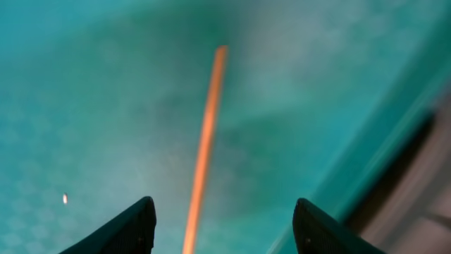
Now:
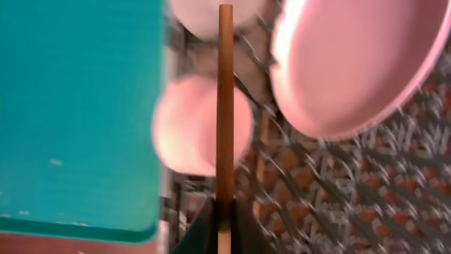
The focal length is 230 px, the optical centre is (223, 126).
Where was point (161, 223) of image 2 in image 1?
out of view
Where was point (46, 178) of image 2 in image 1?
[27, 218]
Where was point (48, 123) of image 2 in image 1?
[63, 114]
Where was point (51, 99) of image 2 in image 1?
[87, 62]
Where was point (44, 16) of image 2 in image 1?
out of view
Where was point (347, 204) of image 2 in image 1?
out of view
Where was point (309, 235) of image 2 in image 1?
out of view
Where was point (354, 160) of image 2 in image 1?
out of view
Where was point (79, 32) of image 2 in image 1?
out of view
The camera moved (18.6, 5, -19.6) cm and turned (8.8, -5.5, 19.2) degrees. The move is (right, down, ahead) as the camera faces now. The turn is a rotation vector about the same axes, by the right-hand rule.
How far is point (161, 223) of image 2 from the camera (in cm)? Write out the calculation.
Same point in image 1: out of view, so can't triangulate
Estimated depth ≈ 26.1 cm
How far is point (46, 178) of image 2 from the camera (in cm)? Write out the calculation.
Same point in image 1: (27, 218)
Lens distortion: small
With the camera's turn undone = (27, 218) rotated by (-8.8, 5.5, -19.2) degrees = (92, 313)
Parallax in y = 313 - 178 = 135 px
Pixels from centre = 313 - 126 = 187 px
Depth = (focal length · move down - pixels from centre · move ahead) / parallax = (230 · 5 - 187 · (-19.6)) / 135 = (1150 - (-3665.2)) / 135 = 4815.2 / 135 = 35.7 cm
